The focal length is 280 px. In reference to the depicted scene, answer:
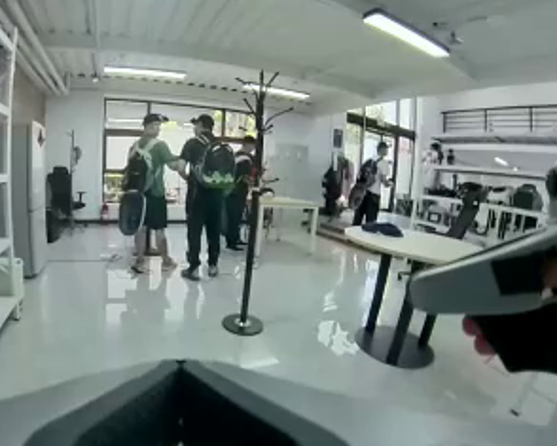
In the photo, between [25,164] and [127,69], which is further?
[127,69]

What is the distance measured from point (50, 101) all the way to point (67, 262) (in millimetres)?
3415

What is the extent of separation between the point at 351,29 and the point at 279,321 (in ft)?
10.713

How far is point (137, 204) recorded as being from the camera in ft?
8.479

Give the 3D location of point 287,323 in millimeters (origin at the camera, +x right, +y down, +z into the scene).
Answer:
(82, 727, 2080)

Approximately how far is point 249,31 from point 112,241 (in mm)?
3364

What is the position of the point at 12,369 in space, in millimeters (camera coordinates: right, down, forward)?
(-1280, 760, 928)

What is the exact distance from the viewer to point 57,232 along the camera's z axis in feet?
11.228

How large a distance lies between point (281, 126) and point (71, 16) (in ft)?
12.918

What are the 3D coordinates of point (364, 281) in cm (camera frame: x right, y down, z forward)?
(96.8, 63.7, 327.5)

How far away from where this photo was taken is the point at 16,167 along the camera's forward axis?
1741mm

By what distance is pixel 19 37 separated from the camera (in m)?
1.881

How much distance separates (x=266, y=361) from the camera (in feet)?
5.167

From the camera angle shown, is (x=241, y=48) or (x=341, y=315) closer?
(x=341, y=315)

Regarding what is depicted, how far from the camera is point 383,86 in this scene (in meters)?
5.082

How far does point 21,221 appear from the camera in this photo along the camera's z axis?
5.996 feet

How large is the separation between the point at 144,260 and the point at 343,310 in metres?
2.129

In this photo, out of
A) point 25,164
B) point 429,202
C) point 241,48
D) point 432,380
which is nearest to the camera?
point 432,380

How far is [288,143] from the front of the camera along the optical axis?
557.9 cm

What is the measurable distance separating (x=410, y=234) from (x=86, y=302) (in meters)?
2.419

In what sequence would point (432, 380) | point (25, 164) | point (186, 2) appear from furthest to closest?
point (186, 2) > point (25, 164) > point (432, 380)

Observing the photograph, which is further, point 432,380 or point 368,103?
point 368,103

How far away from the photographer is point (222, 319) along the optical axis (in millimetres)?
1972
